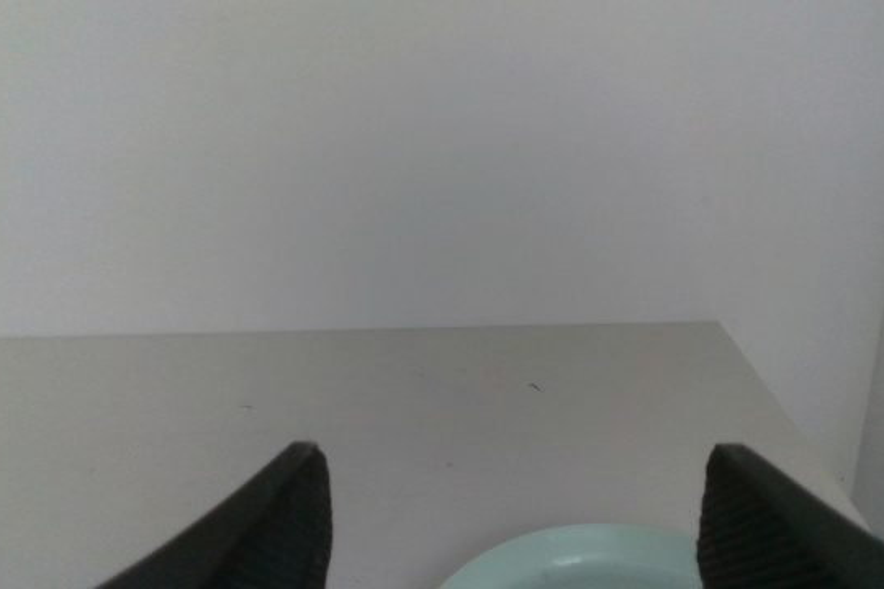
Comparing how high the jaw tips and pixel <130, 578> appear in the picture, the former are higher.
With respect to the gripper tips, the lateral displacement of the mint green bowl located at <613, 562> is 6 centimetres to the right.
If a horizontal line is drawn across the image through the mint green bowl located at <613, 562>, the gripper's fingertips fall above it.
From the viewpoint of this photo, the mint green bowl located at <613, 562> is 36 centimetres away.
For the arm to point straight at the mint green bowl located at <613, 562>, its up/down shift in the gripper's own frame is 18 centimetres down.
